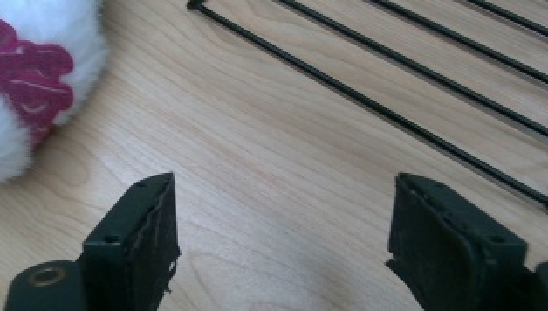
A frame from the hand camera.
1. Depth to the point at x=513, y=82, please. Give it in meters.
0.188 meters.
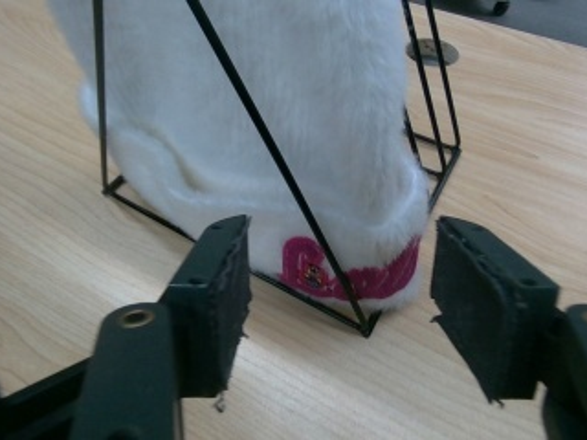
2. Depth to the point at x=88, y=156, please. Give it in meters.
0.289 meters.
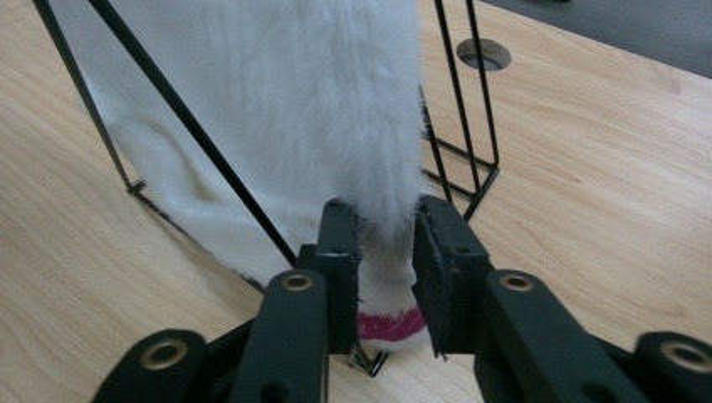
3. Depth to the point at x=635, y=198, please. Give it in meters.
0.242 meters.
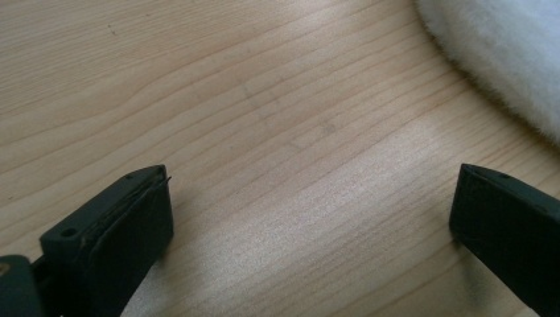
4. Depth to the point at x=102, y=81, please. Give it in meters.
0.123 meters.
